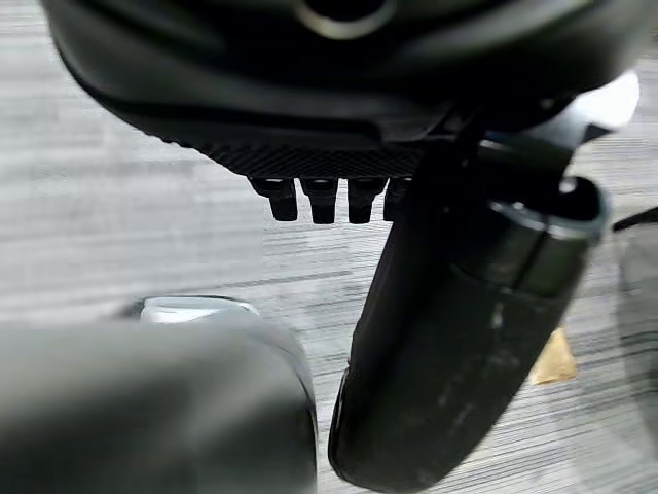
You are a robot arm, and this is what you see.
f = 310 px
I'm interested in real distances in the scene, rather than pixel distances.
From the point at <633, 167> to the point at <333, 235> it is 92.5 cm.
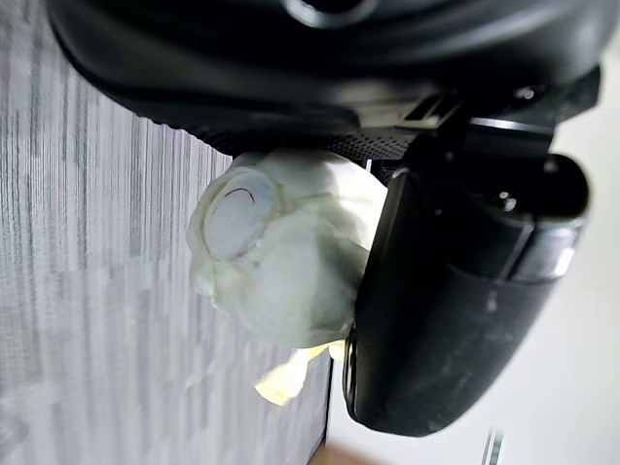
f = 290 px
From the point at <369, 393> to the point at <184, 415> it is 119.3 cm.
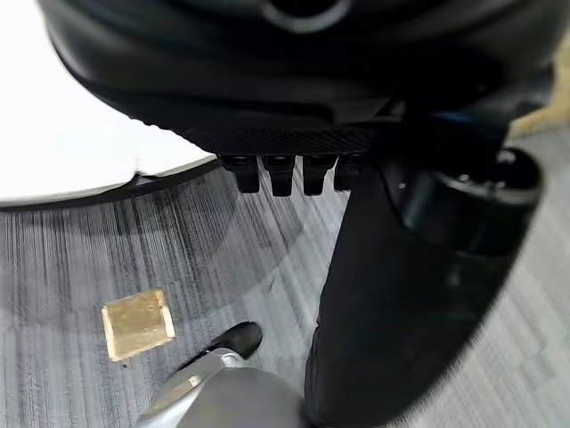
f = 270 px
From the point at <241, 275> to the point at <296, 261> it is 14.1 cm.
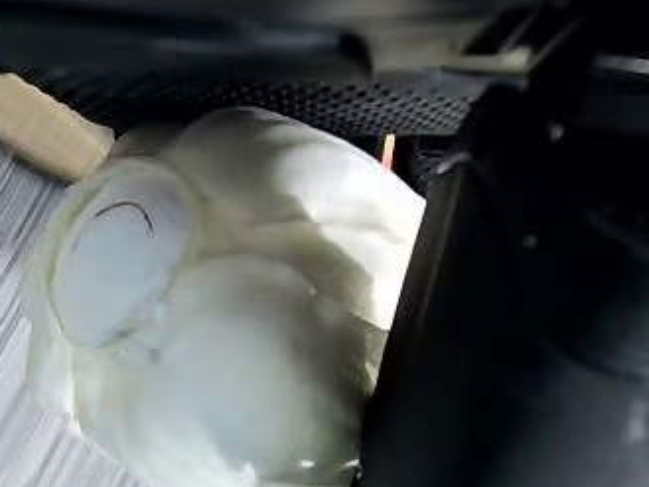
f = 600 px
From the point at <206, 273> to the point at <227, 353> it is 1.2 cm.
